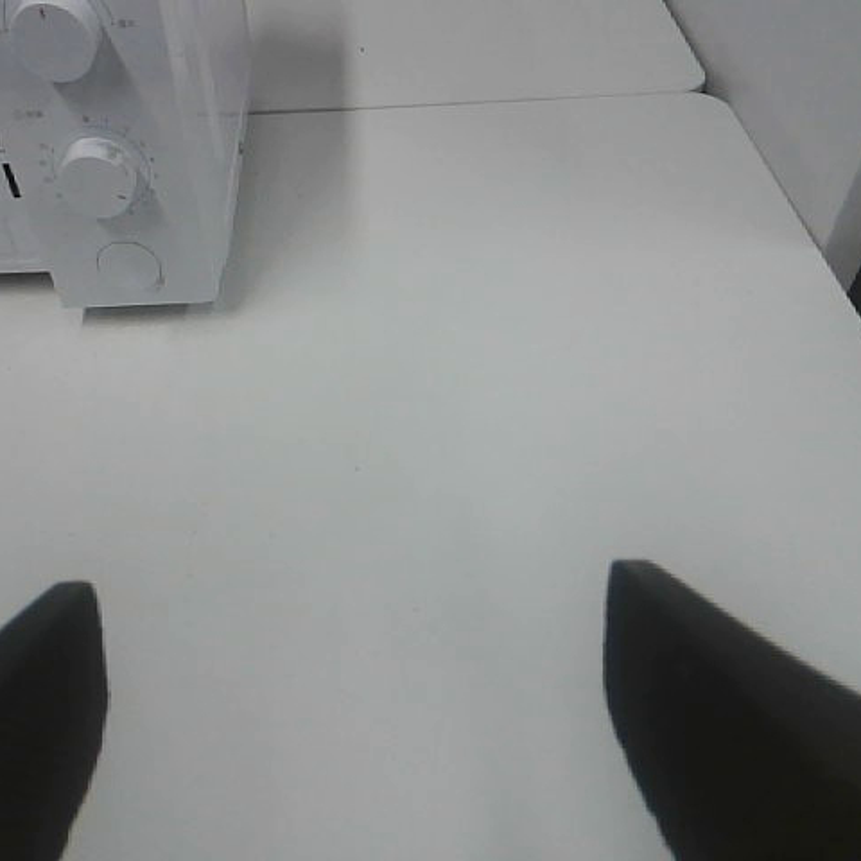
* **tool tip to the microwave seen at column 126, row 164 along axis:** 356 mm
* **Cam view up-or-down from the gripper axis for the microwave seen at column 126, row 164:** up
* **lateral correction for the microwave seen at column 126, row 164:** left
